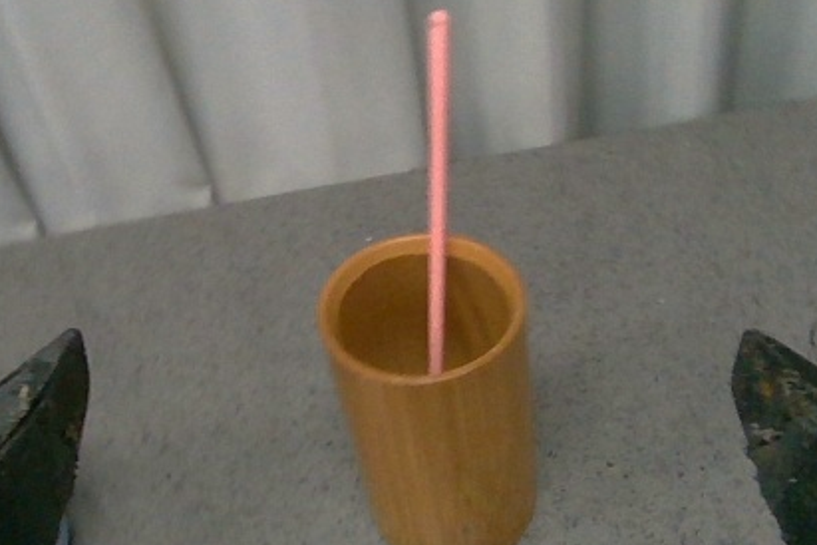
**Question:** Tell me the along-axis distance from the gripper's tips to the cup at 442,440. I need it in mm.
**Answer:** 132

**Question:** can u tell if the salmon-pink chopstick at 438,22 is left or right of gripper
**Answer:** right

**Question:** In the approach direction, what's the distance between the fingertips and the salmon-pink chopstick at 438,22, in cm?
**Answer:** 22.8

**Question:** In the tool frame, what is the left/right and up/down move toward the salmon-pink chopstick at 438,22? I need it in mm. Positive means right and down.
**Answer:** 34, 37

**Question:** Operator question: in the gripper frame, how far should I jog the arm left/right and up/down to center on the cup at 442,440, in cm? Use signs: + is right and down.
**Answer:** 3.4, 16.7

